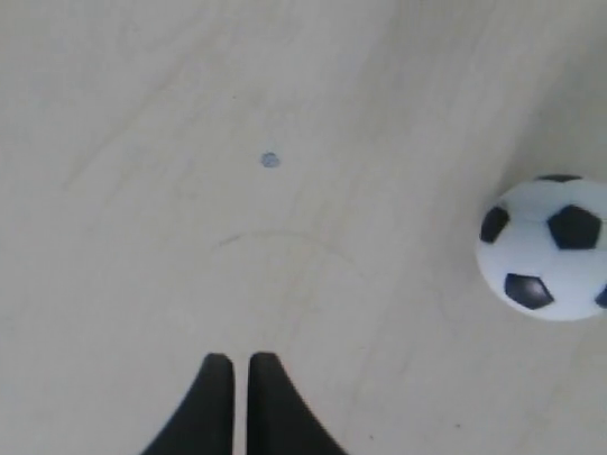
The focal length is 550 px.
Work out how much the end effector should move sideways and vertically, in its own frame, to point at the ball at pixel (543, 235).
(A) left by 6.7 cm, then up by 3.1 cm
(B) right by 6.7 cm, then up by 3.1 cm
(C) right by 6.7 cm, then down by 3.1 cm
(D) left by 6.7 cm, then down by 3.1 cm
B
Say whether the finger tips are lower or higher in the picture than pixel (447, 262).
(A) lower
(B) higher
A
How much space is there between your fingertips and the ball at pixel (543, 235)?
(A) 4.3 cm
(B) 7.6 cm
B
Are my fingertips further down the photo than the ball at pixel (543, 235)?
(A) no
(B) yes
B
